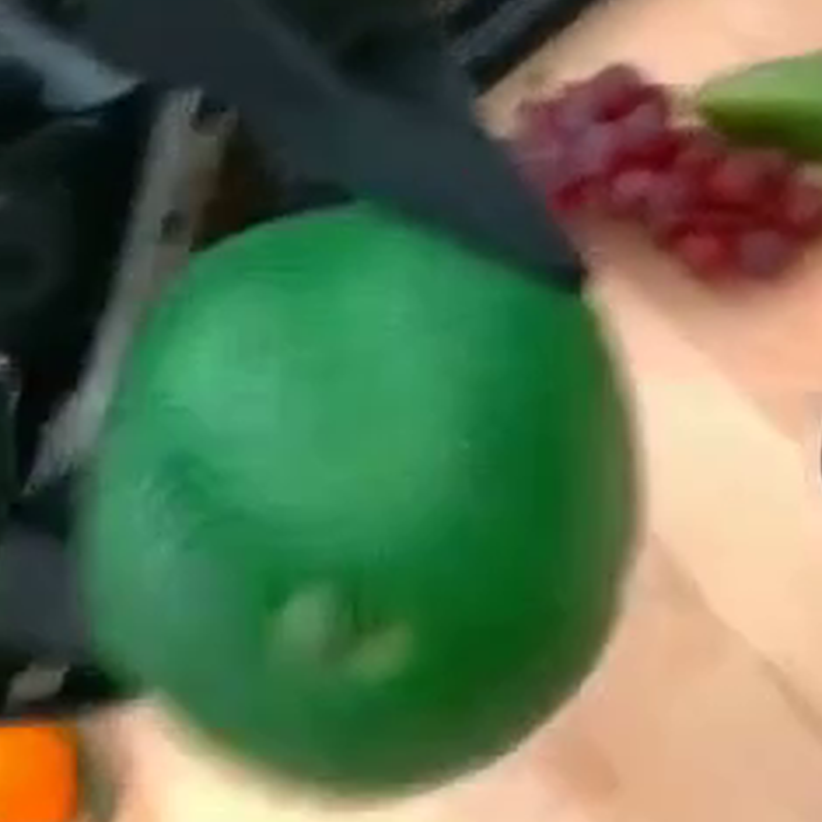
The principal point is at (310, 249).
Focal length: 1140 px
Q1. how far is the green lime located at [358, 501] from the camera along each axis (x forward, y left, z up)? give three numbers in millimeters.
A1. (110, -5, -24)

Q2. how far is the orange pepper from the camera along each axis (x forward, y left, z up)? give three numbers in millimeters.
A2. (379, 99, -172)

